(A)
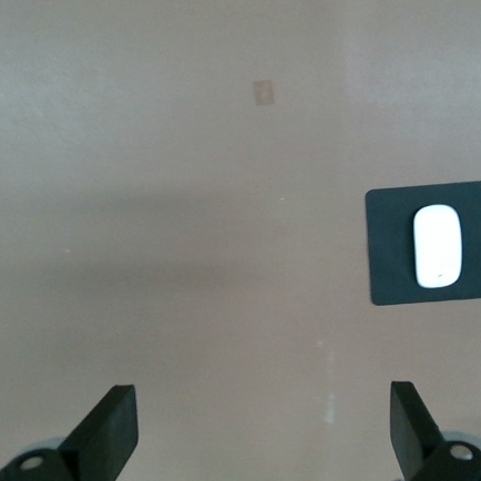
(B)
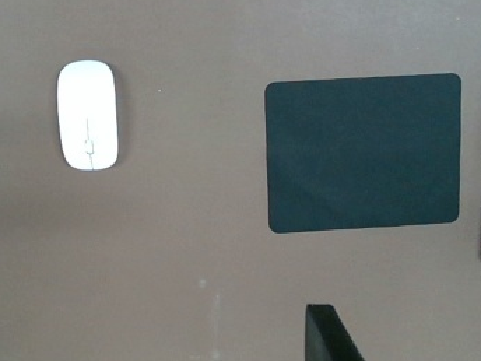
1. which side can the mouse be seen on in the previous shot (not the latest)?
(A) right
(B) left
(A)
